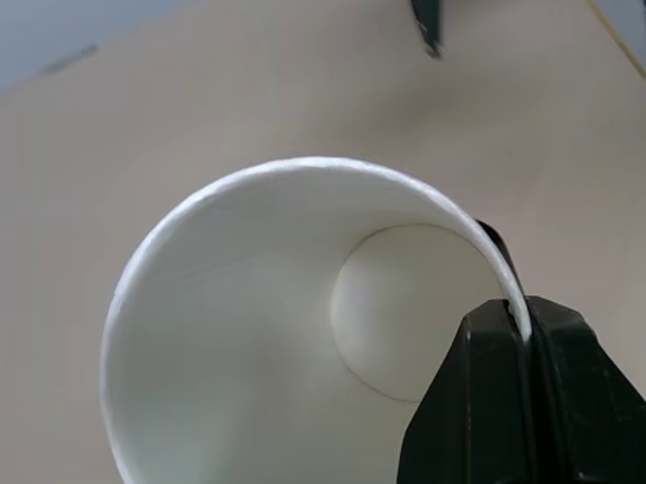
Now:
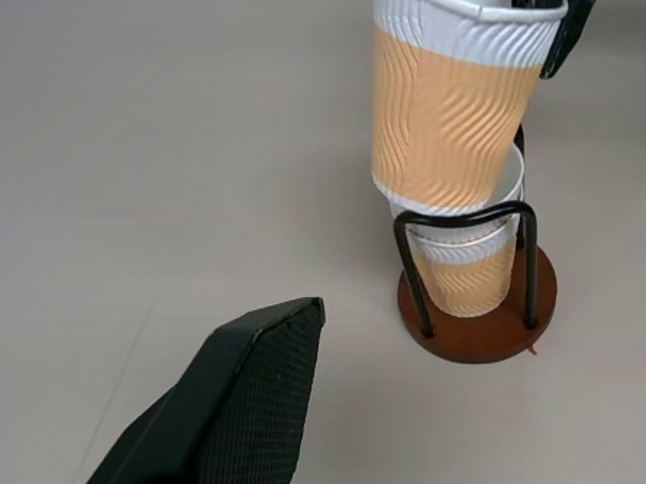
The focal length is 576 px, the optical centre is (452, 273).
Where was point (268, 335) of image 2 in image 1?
on the gripper
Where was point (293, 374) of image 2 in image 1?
on the gripper
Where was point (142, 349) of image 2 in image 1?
out of view
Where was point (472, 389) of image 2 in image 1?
out of view
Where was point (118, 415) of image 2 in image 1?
out of view
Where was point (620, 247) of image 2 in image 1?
out of view
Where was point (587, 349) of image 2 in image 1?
out of view
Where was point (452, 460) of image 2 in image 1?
out of view
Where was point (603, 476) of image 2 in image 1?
out of view
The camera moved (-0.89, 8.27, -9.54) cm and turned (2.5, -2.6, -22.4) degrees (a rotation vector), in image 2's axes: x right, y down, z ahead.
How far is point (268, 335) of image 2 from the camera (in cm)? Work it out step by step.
Match in image 1: it moves with the camera, so can't triangulate
Estimated depth ~ 7.8 cm
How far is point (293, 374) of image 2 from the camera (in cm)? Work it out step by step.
Match in image 1: it moves with the camera, so can't triangulate
Estimated depth ~ 8.8 cm
